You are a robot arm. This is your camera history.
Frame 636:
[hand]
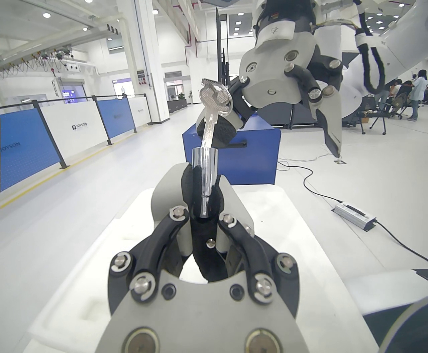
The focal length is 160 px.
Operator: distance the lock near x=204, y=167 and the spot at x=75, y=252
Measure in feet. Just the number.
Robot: 5.1
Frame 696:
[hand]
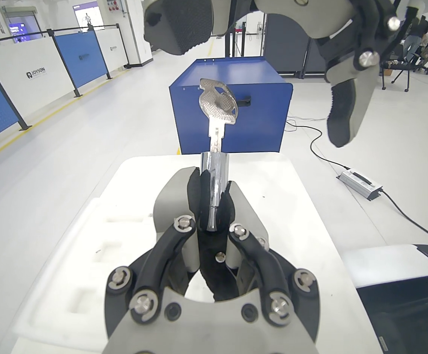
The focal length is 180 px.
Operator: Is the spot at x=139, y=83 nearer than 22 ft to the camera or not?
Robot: yes
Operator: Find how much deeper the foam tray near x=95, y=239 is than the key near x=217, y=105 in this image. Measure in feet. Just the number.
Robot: 0.8
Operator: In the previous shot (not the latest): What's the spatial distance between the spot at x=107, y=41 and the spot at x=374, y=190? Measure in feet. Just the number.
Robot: 25.4
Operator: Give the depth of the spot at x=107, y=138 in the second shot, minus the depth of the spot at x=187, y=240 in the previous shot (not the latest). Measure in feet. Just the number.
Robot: 6.7
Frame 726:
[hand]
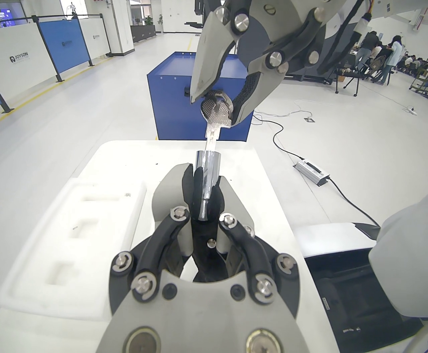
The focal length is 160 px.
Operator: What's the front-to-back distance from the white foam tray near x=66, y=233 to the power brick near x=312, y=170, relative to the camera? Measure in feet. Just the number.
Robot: 3.5
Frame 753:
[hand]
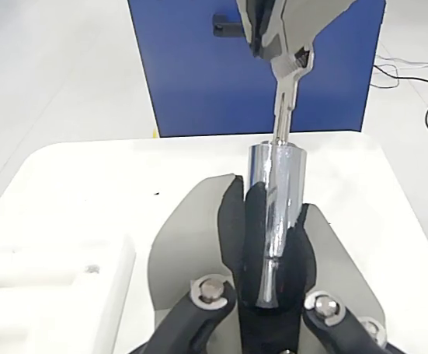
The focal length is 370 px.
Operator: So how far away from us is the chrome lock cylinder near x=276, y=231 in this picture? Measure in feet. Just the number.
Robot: 0.4
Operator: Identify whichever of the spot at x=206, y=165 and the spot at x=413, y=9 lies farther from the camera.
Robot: spot at x=413, y=9
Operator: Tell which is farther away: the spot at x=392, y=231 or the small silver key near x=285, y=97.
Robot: spot at x=392, y=231
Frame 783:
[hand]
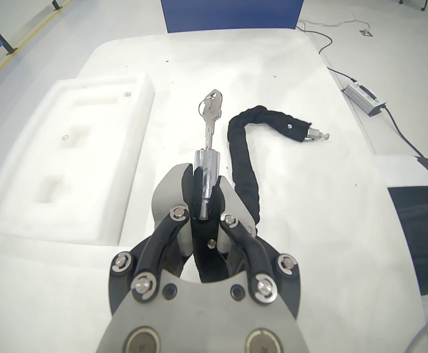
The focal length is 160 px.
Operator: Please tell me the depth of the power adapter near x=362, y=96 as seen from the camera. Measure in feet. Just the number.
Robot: 3.3
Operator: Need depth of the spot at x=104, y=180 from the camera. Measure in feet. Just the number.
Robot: 0.7
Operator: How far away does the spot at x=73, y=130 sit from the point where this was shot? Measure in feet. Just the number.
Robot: 0.8
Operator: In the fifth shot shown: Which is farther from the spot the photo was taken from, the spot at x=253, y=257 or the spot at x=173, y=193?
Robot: spot at x=173, y=193
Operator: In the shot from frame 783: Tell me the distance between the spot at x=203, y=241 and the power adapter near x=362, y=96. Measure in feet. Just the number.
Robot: 5.1
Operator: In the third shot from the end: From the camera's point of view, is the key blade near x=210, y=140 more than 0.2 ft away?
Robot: yes
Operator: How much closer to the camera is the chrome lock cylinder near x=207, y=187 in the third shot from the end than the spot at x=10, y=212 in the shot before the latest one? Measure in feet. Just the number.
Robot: 1.5
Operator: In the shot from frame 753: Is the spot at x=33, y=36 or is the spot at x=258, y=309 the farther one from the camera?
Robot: spot at x=33, y=36
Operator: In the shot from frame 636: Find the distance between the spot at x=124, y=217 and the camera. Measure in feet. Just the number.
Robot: 1.8
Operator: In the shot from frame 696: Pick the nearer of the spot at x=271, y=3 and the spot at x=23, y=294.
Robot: spot at x=271, y=3
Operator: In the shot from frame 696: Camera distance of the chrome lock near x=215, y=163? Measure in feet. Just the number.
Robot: 0.4
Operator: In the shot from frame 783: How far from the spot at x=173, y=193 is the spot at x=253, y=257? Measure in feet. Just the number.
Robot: 0.2
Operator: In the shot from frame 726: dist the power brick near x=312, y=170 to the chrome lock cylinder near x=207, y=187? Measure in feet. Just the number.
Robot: 5.2
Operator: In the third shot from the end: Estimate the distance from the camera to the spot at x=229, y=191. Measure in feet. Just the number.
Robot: 0.4
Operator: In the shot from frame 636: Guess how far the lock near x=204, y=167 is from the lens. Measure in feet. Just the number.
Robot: 0.4
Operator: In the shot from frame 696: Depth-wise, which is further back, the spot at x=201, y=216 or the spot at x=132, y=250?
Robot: spot at x=132, y=250
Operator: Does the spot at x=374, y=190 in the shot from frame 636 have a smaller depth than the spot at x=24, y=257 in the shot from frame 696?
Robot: no
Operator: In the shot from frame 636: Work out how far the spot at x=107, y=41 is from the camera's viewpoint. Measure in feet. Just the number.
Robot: 16.4
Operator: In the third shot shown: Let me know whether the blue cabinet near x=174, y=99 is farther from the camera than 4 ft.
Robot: no
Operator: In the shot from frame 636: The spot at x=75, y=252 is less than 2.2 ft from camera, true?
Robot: no
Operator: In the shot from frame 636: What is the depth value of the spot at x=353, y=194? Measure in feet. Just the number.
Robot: 5.0
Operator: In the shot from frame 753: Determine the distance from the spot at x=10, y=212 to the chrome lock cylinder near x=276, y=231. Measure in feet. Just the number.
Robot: 1.8
